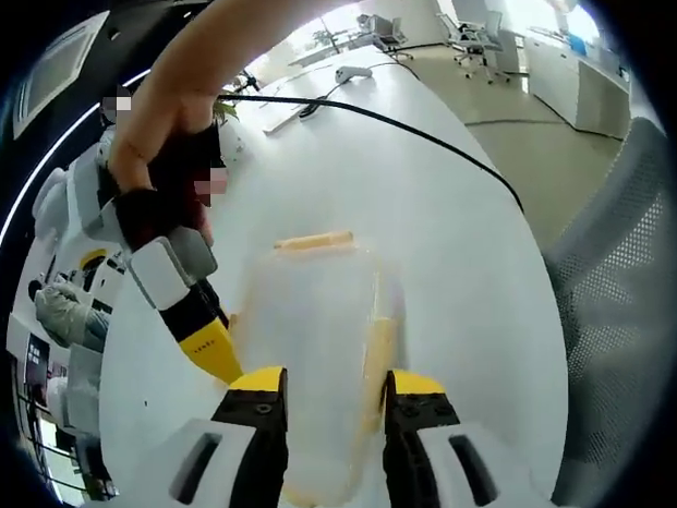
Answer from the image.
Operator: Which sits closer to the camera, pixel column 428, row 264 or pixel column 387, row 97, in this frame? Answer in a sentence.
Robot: In the depth comparison of pixel column 428, row 264 and pixel column 387, row 97, the closer one is pixel column 428, row 264.
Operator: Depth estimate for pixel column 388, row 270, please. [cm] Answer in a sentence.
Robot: By my estimate, pixel column 388, row 270 is 21.7 cm from the camera.
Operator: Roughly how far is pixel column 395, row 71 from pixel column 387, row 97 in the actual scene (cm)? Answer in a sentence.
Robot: The distance separating pixel column 395, row 71 and pixel column 387, row 97 is roughly 24.2 cm.
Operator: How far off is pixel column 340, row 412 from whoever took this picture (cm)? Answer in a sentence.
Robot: Looking through the camera, pixel column 340, row 412 is about 16.3 cm away.
